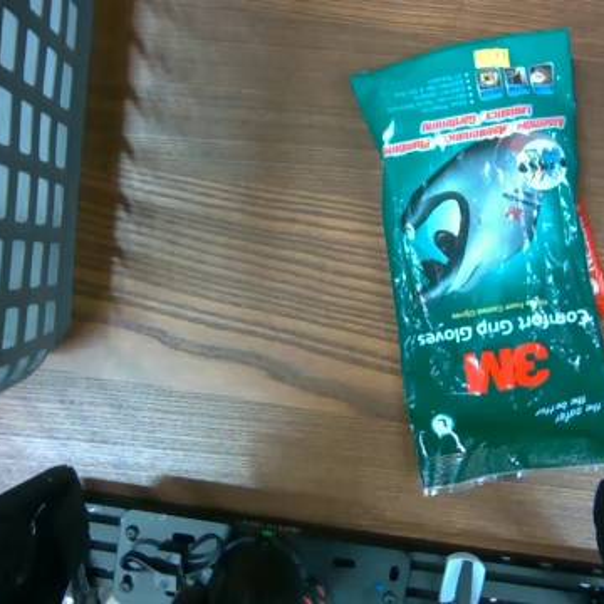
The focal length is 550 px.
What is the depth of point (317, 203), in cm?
38.0
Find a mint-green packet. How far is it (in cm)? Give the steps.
Location: (470, 108)
Edges: (458, 46), (526, 470)
Size in the image = √((526 − 458)² + (470 − 46)²) = 429 px
Actual size ≈ 28.2 cm
Distance = focal length × actual size ÷ size in the image = 550 × 28.2 ÷ 429 = 36.2 cm
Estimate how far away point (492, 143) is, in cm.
34.2
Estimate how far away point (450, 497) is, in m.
0.391
